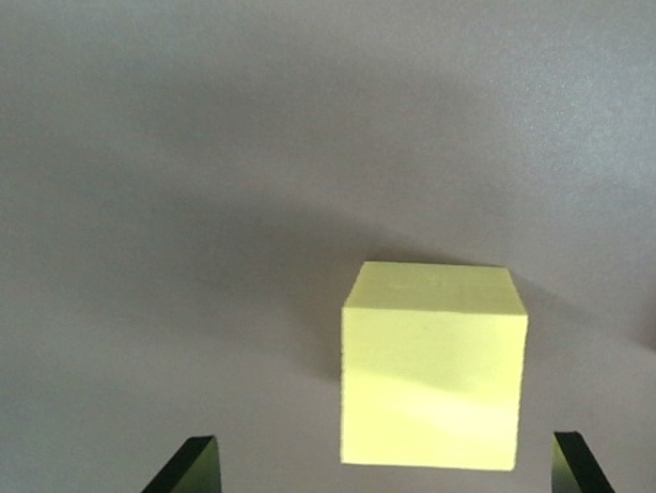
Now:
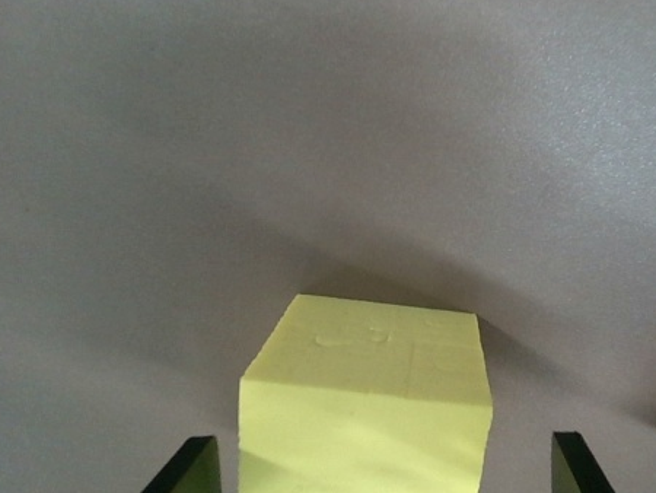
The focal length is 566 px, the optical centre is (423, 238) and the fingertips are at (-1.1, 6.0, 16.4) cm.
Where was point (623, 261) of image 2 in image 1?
[618, 217]
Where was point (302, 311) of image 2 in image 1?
[373, 270]
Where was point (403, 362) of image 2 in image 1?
[456, 295]
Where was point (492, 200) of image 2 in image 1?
[512, 176]
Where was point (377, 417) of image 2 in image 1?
[443, 328]
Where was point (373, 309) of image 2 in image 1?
[427, 267]
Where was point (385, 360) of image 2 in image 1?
[443, 295]
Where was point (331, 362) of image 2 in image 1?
[404, 297]
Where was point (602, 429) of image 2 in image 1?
[614, 356]
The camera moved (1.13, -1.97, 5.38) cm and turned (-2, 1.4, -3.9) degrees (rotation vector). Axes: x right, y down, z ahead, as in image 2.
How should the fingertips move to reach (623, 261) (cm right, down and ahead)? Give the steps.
In image 1: (618, 217)
Lens distortion: small
Without the rotation = (618, 217) rotated by (2, -1.4, 3.9) degrees = (605, 210)
Disparity in y = 210 - 261 = -51 px
Pixels from centre = 210 - 238 = -28 px
Depth = (focal length × move down - pixels from centre × move ahead) / disparity = (566 × (-1.97) - (-28) × 5.38) / (-51) = (-1115.02 - (-150.64)) / (-51) = -964.38 / (-51) = 18.9 cm
Right of the camera = (x - centre x) × depth / focal length = (623 - 423) × 18.9 / 566 = 6.7 cm
Down from the camera = (y - centre y) × depth / focal length = (261 - 238) × 18.9 / 566 = 0.8 cm
Offset = (right, down, depth) - fingertips = (6.7, 0.8, 18.9) - (-1.1, 6.0, 16.4) = (7.8, -5.2, 2.5) cm
Would the fingertips close on that exact spot? no
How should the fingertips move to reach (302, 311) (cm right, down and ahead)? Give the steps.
In image 1: (373, 270)
Lens distortion: small
Without the rotation = (373, 270) rotated by (2, -1.4, 3.9) degrees = (358, 246)
Disparity in y = 246 - 311 = -65 px
Pixels from centre = 246 - 238 = 8 px
Depth = (focal length × move down - pixels from centre × move ahead) / disparity = (566 × (-1.97) - 8 × 5.38) / (-65) = (-1115.02 - 43.04) / (-65) = -1158.06 / (-65) = 17.8 cm
Right of the camera = (x - centre x) × depth / focal length = (302 - 423) × 17.8 / 566 = -3.8 cm
Down from the camera = (y - centre y) × depth / focal length = (311 - 238) × 17.8 / 566 = 2.3 cm
Offset = (right, down, depth) - fingertips = (-3.8, 2.3, 17.8) - (-1.1, 6.0, 16.4) = (-2.7, -3.7, 1.4) cm
Would the fingertips close on that exact spot? no
